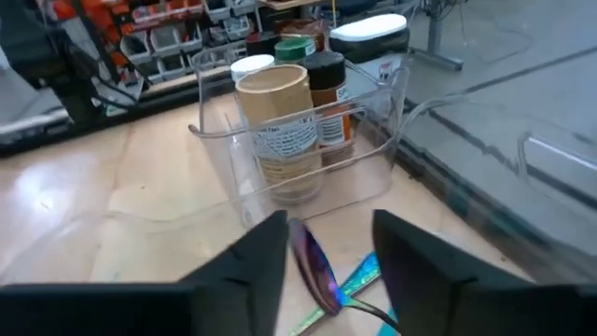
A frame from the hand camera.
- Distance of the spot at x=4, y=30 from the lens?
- 41.0 cm.
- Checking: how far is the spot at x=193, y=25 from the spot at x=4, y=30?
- 165.3 cm.
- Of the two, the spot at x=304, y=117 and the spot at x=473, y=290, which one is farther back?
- The spot at x=304, y=117.
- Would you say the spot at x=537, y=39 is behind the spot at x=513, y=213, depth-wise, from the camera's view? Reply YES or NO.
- YES.
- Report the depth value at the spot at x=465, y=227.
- 23.3 cm.
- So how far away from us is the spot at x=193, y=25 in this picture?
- 187.9 cm.
